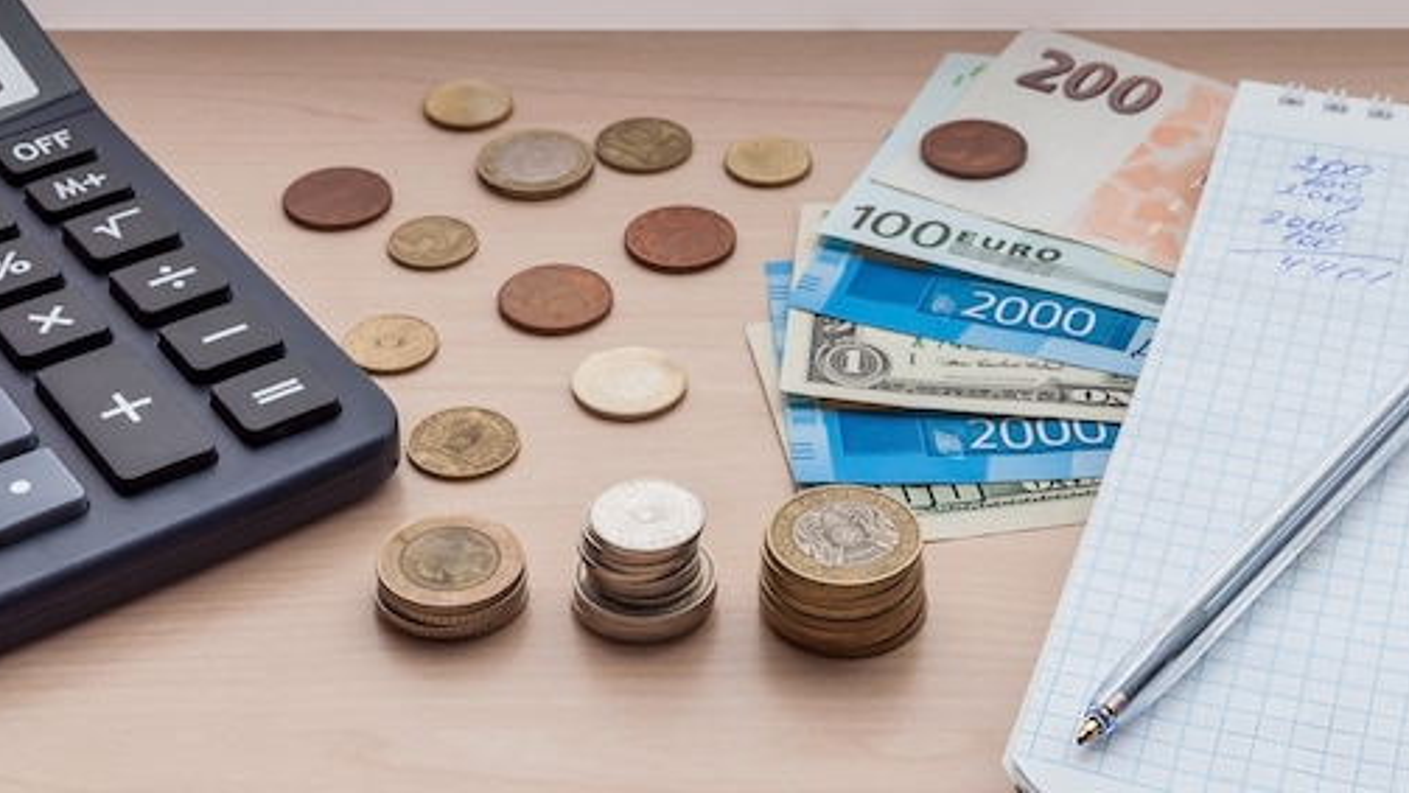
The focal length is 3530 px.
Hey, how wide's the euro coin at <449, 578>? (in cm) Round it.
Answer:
3
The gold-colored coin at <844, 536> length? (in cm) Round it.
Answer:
3
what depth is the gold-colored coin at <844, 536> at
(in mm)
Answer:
631
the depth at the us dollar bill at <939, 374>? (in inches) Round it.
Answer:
27
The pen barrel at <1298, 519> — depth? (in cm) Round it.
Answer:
63
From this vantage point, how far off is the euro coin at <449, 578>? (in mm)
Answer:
633
